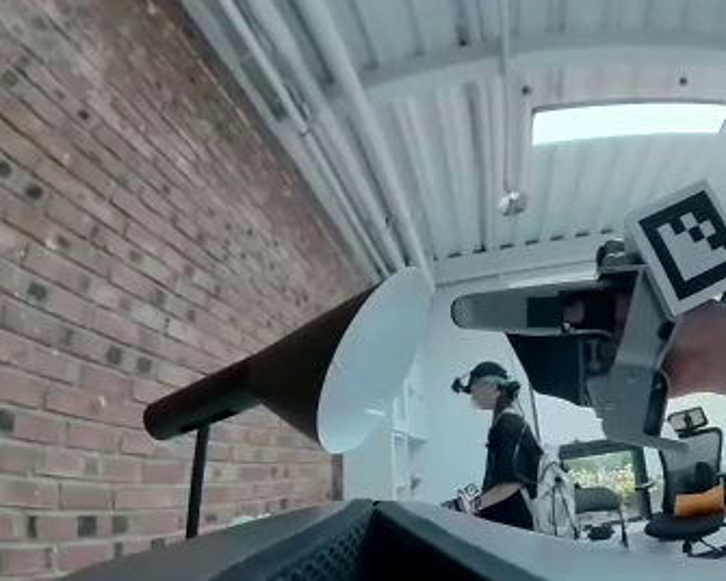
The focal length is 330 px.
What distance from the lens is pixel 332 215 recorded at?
2.046 m

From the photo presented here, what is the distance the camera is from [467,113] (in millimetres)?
1805

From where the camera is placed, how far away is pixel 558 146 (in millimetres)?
1945

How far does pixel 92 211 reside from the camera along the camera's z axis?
0.596 metres

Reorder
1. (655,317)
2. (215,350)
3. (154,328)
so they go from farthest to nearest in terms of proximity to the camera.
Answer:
(215,350)
(154,328)
(655,317)

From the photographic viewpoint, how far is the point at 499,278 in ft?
9.515

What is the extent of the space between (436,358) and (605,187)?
1.958 meters

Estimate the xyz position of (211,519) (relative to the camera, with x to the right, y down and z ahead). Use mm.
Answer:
(-409, 593, 693)

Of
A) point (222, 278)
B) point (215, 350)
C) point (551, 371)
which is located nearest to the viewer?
point (551, 371)

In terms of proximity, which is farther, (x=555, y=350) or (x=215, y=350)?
(x=215, y=350)

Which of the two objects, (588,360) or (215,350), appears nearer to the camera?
(588,360)

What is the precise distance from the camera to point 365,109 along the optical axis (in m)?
1.391

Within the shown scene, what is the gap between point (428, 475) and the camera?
2264mm

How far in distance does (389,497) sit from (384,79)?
1.936 metres

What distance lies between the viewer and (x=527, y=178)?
2.211 m

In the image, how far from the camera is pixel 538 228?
2.687m

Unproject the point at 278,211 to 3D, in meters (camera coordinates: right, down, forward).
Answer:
(-0.367, -0.351, 1.420)

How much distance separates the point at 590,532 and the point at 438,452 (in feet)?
4.428

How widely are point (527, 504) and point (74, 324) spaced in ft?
5.111

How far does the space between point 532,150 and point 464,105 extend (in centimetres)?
59.1

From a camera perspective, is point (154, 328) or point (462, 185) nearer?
point (154, 328)

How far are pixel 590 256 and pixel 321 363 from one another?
318.5 cm

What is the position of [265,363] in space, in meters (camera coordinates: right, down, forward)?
(-0.072, 0.052, 0.231)
